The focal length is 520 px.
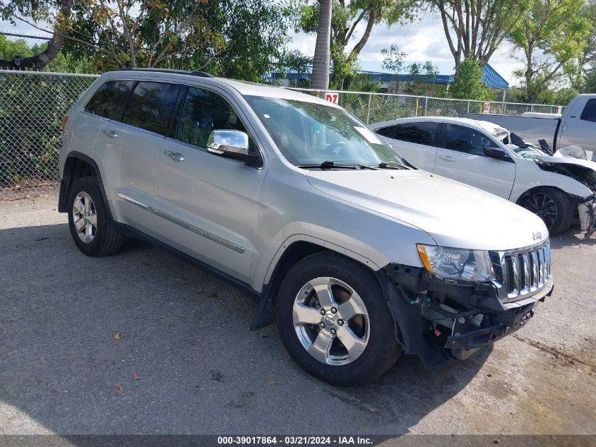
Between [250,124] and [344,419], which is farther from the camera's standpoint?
[250,124]

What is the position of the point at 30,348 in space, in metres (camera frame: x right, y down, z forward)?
(-1.88, 0.88, 3.66)

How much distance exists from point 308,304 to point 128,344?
138 centimetres

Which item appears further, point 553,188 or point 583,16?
point 583,16

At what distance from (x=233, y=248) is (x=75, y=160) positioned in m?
2.72

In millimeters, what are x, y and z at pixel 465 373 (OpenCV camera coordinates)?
(1219, 1093, 3800)

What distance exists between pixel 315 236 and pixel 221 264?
1.01m

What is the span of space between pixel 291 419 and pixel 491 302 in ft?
4.45

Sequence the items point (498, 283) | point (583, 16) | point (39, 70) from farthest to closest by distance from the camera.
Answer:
point (583, 16) > point (39, 70) > point (498, 283)

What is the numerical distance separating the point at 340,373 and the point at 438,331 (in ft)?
2.25

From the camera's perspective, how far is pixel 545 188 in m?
7.88

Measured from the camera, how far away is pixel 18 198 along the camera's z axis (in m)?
8.18

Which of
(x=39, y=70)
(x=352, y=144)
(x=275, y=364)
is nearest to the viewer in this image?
(x=275, y=364)

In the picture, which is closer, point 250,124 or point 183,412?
point 183,412

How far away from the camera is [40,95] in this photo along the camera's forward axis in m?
8.53

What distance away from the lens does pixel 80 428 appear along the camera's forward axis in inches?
113

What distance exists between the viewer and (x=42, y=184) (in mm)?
8745

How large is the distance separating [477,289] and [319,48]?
11192mm

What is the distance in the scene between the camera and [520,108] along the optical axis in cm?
2293

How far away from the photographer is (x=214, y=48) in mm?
11665

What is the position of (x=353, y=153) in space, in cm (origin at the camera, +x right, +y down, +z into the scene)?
(46, -58, 432)

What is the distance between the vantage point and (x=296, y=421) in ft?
10.0

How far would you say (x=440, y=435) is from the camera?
3.06m
